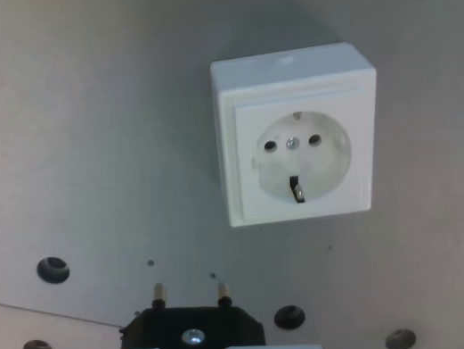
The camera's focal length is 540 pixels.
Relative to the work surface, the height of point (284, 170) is 0.04 meters.
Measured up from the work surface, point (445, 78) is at 0.00 meters.
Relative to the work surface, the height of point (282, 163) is 0.03 meters.
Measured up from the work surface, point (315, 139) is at 0.03 meters.
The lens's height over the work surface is 0.26 meters.
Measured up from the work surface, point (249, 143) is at 0.05 meters.
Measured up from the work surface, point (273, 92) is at 0.05 meters.
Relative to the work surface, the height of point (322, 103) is 0.05 meters.
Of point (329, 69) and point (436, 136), point (436, 136) is lower.
